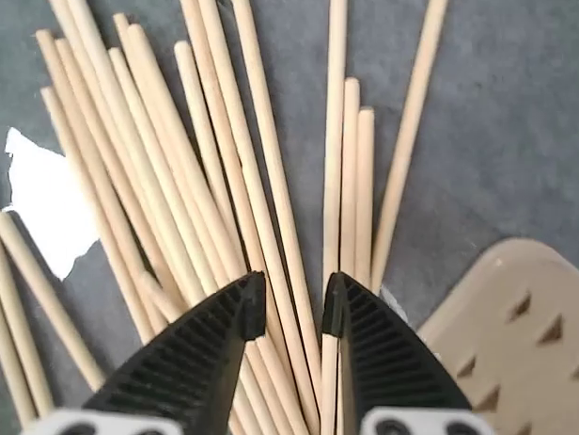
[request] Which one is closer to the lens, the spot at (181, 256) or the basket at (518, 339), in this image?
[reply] Closer: the basket at (518, 339)
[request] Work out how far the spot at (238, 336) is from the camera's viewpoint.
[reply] Close to 11cm.
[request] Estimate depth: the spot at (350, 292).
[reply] 12cm or so.
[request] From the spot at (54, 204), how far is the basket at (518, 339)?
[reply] Around 16cm, point to point.
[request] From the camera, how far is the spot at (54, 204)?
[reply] Roughly 16cm.
